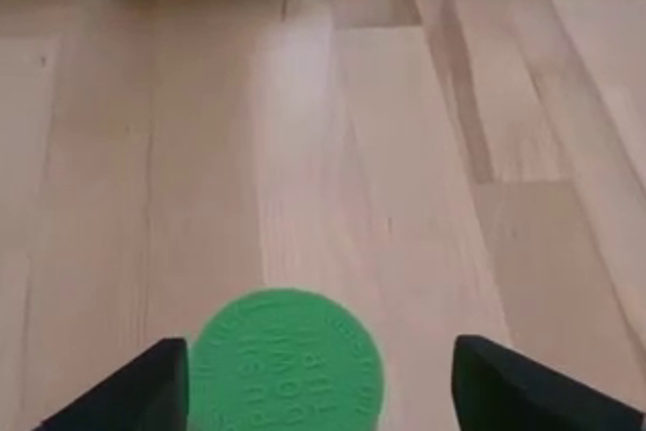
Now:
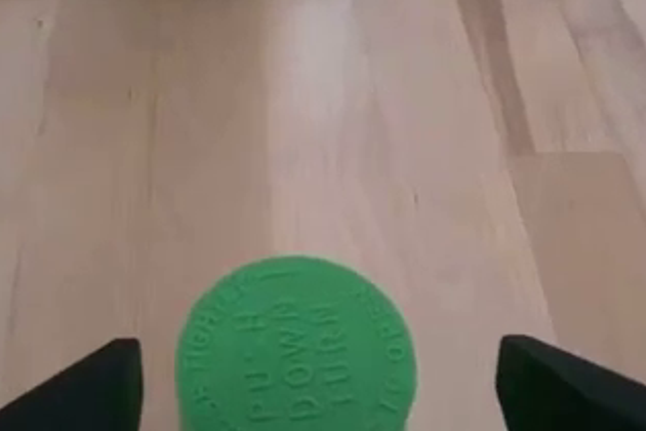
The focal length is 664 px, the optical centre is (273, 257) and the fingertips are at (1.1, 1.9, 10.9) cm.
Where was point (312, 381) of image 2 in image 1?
[300, 393]
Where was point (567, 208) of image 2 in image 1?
[523, 231]
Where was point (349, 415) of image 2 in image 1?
[331, 419]
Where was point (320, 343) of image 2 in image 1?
[305, 361]
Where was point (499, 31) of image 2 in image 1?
[464, 69]
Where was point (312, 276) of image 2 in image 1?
[296, 305]
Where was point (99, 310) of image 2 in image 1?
[105, 329]
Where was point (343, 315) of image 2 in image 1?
[322, 336]
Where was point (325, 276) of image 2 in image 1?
[306, 304]
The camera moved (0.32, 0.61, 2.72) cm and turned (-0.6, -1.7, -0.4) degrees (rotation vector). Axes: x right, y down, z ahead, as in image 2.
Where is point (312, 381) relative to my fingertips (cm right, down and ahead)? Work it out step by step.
Match in image 1: (300, 393)
Lens distortion: small
Without the rotation = (300, 393) rotated by (0.6, 1.7, 0.4) degrees = (319, 386)
Parallax in x = 319 − 312 = 7 px, too small to triangulate
Estimated depth ≈ 12.3 cm
Right of the camera = (x − centre x) × depth ÷ focal length = (312 − 273) × 12.3 ÷ 664 = 0.7 cm
Down from the camera = (y − centre y) × depth ÷ focal length = (381 − 257) × 12.3 ÷ 664 = 2.3 cm
Offset = (right, down, depth) − fingertips = (0.7, 2.3, 12.3) − (1.1, 1.9, 10.9) = (-0.4, 0.4, 1.4) cm
Between the fingers? maybe
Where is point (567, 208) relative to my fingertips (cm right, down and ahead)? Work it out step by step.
Match in image 1: (523, 231)
Lens distortion: small
Without the rotation = (523, 231) rotated by (0.6, 1.7, 0.4) degrees = (546, 226)
Parallax in x = 546 − 567 = -21 px
Pixels from centre = 546 − 273 = 273 px
Depth = (focal length × move right − pixels from centre × move ahead) ÷ parallax = (664 × 0.32 − 273 × 2.72) ÷ (-21) = (212.48 − 742.56) ÷ (-21) = -530.08 ÷ (-21) = 25.2 cm
Right of the camera = (x − centre x) × depth ÷ focal length = (567 − 273) × 25.2 ÷ 664 = 11.2 cm
Down from the camera = (y − centre y) × depth ÷ focal length = (208 − 257) × 25.2 ÷ 664 = -1.9 cm
Offset = (right, down, depth) − fingertips = (11.2, -1.9, 25.2) − (1.1, 1.9, 10.9) = (10.1, -3.8, 14.3) cm
Between the fingers? no
